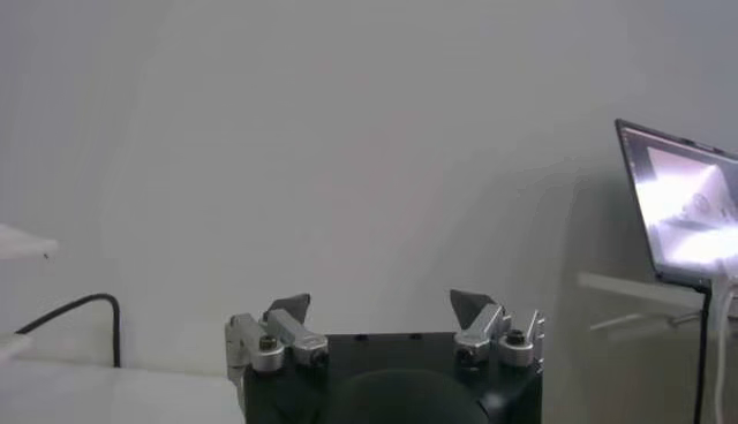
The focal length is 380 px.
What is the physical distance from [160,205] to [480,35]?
1.873 ft

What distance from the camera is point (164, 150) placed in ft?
1.679

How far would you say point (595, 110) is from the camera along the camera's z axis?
0.711m

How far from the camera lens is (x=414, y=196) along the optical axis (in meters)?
0.611

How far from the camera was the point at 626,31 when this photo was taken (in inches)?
28.86

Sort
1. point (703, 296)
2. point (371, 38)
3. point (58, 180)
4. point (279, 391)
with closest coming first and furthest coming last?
point (279, 391), point (703, 296), point (58, 180), point (371, 38)

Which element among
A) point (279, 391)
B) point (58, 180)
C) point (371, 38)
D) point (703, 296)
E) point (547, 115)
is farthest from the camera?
point (547, 115)

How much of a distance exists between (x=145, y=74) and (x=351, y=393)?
1.786 ft

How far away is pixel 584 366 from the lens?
2.277ft

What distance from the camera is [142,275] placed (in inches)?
19.69

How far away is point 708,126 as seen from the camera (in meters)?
0.795

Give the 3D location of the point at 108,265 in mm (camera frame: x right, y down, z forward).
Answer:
(-342, 61, 490)

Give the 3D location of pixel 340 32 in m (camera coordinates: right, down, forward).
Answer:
(-0.047, -0.283, 0.576)

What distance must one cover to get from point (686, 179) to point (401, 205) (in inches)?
19.13

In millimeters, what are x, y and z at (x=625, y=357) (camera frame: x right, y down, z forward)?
(487, 266, 721)

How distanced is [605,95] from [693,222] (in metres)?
0.278

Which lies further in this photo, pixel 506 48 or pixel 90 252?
pixel 506 48

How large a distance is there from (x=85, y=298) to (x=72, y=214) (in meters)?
0.130

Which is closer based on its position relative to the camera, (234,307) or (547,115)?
(234,307)

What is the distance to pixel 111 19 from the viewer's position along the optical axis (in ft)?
1.625

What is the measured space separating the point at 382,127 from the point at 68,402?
1.686ft

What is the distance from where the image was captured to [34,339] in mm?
465

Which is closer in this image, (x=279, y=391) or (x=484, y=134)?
(x=279, y=391)
